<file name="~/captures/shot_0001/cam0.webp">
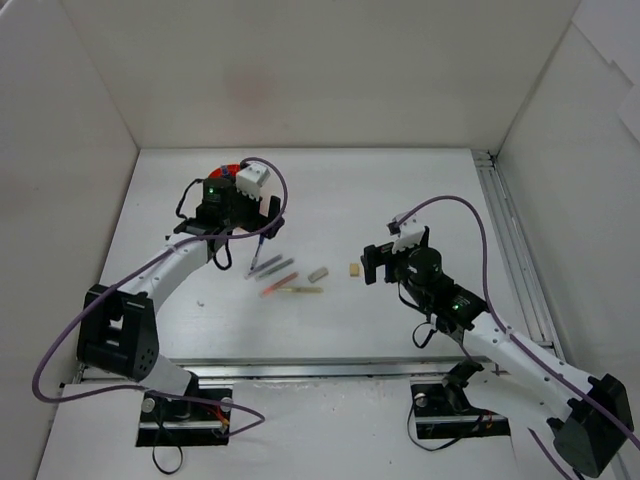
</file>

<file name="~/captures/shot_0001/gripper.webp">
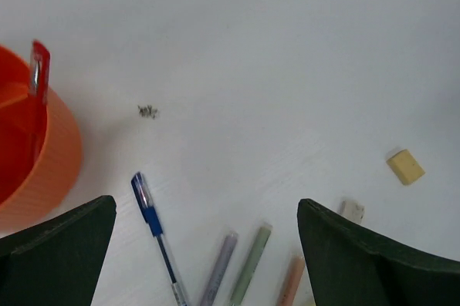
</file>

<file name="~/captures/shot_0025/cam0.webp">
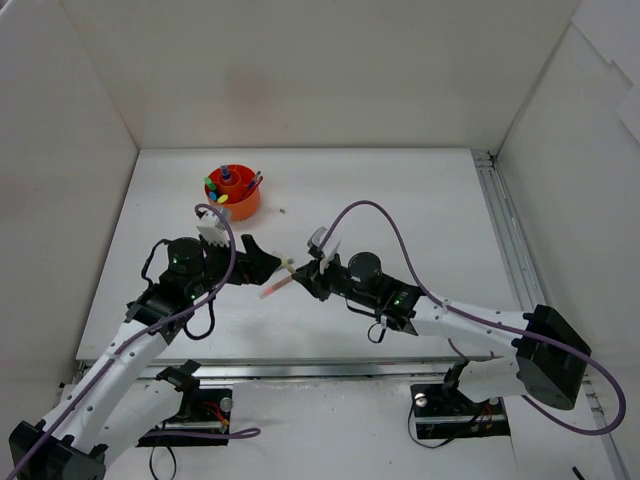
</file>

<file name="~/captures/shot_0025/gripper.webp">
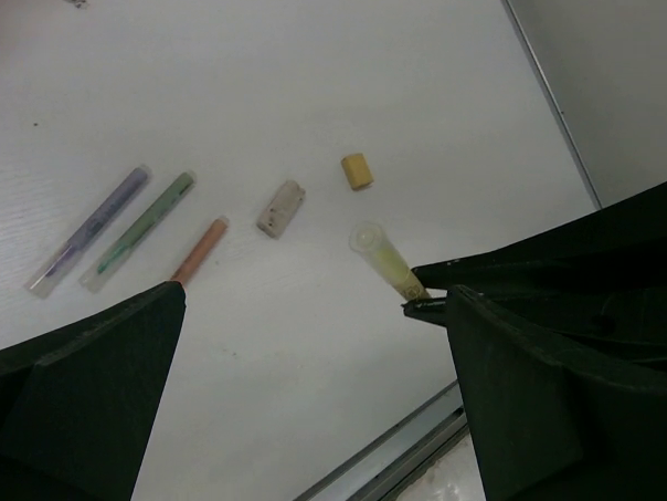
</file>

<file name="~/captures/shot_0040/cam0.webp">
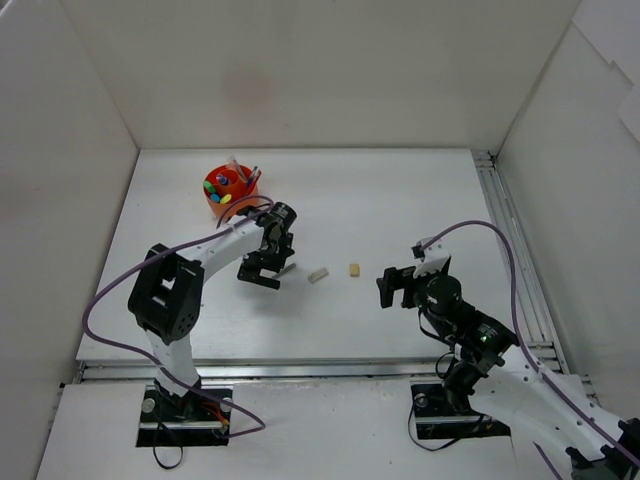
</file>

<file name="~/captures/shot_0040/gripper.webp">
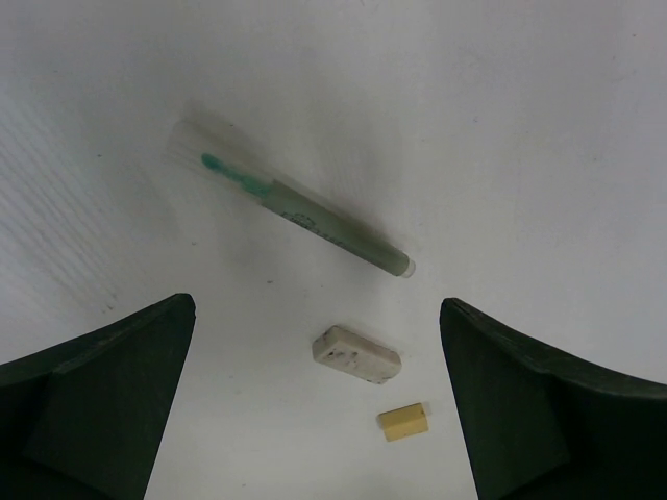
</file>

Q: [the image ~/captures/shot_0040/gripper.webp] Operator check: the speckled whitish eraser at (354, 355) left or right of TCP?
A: Right.
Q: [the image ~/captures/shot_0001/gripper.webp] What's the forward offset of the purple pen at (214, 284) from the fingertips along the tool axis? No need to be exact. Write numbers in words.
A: Fourteen millimetres.
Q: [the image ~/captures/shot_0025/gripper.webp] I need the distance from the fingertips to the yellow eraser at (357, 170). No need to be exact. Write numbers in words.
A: Two hundred ninety-four millimetres.
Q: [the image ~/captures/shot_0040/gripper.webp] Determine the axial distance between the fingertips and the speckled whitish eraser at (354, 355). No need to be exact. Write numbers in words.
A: Eighteen millimetres.
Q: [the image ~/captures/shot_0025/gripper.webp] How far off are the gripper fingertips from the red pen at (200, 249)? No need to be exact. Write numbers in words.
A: Two hundred eight millimetres.
